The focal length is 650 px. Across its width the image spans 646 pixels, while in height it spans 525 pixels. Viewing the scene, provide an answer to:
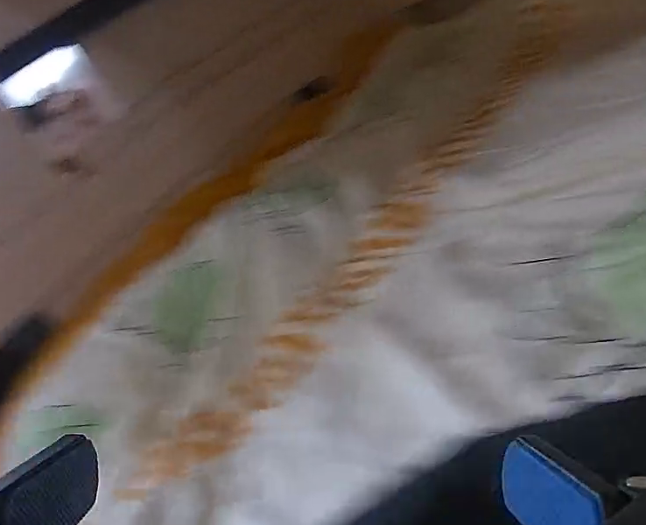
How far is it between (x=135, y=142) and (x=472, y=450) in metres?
0.859

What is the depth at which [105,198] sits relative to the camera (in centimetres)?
100.6

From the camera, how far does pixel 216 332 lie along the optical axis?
72.5 centimetres

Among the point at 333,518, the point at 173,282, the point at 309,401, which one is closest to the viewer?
the point at 333,518

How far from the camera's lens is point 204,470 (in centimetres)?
53.4

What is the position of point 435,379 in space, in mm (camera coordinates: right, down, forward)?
(81, 83, 459)

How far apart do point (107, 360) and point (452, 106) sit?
0.616 m

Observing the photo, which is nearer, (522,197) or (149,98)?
(522,197)

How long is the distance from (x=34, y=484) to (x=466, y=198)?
2.125 feet

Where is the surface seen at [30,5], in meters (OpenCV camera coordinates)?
(-0.491, -0.442, 0.967)

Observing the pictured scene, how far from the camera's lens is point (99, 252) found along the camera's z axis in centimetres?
98.4

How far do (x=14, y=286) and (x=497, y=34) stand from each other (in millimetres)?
913

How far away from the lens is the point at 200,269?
0.815m

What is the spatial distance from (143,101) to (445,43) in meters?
0.561

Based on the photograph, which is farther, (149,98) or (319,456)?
(149,98)

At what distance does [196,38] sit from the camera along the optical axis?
1.158 metres

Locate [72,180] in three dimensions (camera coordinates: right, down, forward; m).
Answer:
(-0.397, -0.133, 0.979)

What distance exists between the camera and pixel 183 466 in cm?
54.2

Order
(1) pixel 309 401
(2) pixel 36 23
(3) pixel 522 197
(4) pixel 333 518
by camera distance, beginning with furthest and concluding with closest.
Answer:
(2) pixel 36 23 → (3) pixel 522 197 → (1) pixel 309 401 → (4) pixel 333 518

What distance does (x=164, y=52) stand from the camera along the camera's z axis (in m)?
1.120

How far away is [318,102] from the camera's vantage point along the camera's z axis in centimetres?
121.5

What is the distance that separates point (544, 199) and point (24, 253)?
0.730 meters
